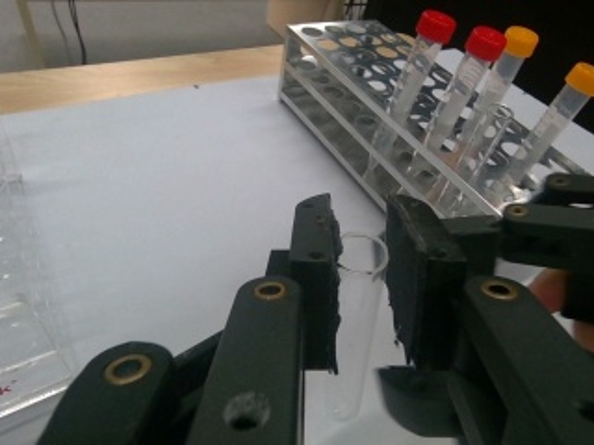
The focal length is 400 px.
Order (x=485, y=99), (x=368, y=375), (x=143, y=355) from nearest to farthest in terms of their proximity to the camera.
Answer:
(x=143, y=355) → (x=368, y=375) → (x=485, y=99)

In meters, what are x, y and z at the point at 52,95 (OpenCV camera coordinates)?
(-0.223, -0.117, 0.379)

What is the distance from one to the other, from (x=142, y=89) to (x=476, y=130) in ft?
1.04

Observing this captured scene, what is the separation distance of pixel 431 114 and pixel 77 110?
27.9 centimetres

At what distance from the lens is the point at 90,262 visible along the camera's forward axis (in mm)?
239

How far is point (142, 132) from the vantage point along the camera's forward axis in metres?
0.33

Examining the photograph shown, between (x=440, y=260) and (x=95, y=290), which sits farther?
(x=95, y=290)

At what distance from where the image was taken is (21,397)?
0.595 feet

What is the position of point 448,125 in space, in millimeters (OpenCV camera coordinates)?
(102, -66, 266)

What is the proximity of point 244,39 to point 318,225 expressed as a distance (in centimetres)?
219.8

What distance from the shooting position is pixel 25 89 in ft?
1.24

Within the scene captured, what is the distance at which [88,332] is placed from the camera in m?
0.21

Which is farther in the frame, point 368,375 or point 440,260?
point 368,375

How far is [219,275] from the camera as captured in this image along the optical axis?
247 mm

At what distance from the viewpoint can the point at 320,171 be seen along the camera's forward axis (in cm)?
33.2

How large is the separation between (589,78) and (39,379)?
0.33 metres

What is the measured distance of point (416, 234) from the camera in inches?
3.44

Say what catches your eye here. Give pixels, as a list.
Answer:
- clear glass test tube (351,325)
